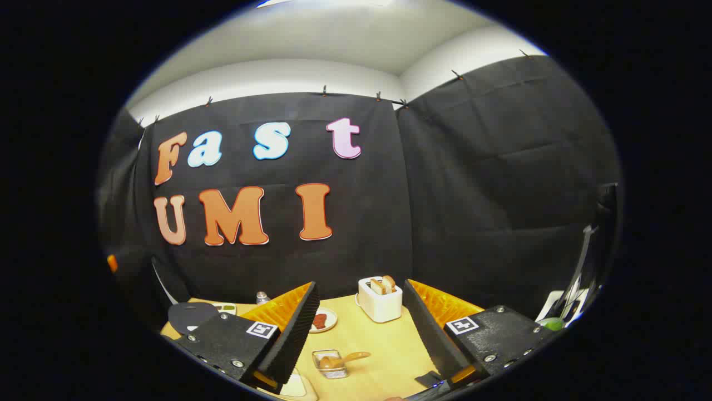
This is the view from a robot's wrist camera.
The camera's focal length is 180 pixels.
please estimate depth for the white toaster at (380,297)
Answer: 0.539 m
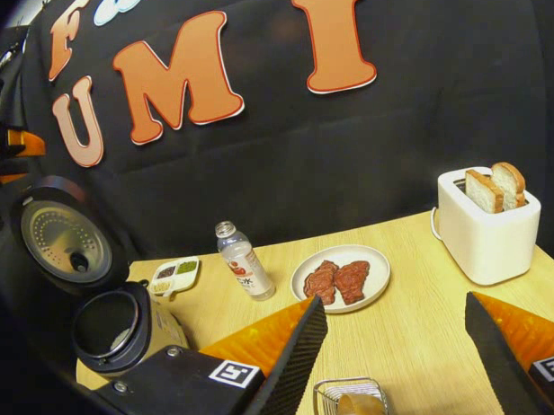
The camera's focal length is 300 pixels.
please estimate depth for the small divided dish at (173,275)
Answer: 0.794 m
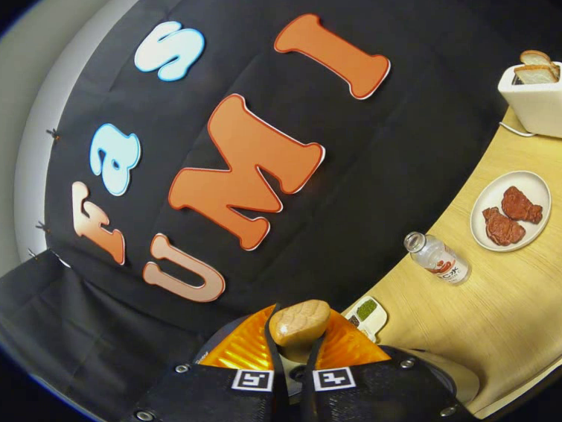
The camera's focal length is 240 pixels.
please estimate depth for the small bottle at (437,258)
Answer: 0.354 m
